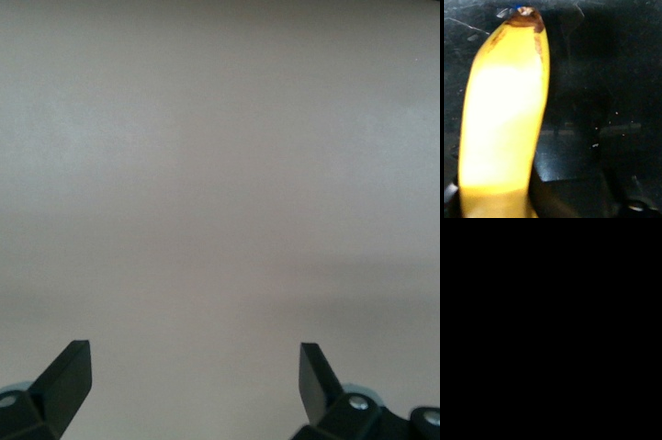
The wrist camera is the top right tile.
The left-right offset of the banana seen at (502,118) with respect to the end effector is 11 mm left.
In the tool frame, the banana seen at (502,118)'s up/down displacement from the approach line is 52 mm up.
